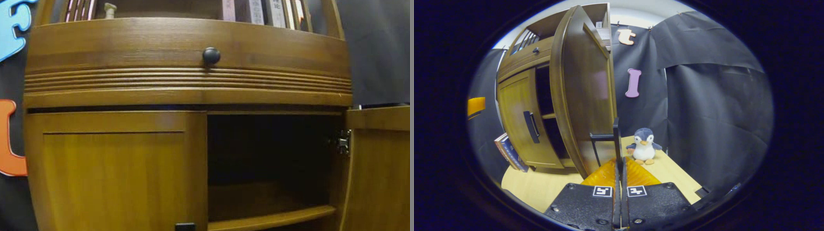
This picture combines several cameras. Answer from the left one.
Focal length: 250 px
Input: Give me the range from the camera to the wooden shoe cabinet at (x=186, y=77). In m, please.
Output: 0.347
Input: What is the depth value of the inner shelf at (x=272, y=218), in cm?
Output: 38.9
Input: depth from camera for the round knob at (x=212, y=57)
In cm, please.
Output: 34.4
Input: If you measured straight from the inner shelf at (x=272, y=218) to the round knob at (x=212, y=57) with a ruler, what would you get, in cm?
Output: 31.8
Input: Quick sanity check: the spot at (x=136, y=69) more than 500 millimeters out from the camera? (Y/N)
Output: N
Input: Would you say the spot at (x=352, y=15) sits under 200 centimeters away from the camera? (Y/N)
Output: Y
